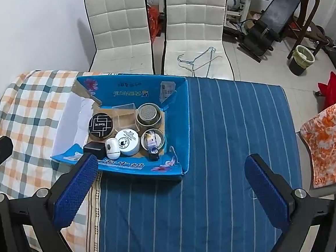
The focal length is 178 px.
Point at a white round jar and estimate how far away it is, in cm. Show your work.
Position in the image: (128, 137)
Edges: (124, 129), (133, 155)
Apparent span = √((133 - 124)² + (155 - 129)²) = 28 px
True span ≈ 7.4 cm
Distance = focal length × true span / apparent span = 178 × 7.4 / 28 = 47.0 cm
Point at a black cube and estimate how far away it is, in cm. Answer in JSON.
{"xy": [95, 149], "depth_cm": 41.5}
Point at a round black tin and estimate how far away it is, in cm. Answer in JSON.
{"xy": [100, 123], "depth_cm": 48.5}
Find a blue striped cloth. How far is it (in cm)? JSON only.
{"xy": [230, 139], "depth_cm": 49.6}
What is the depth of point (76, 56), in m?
1.150
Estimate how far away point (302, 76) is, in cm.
157.1
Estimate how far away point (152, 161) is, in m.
0.431
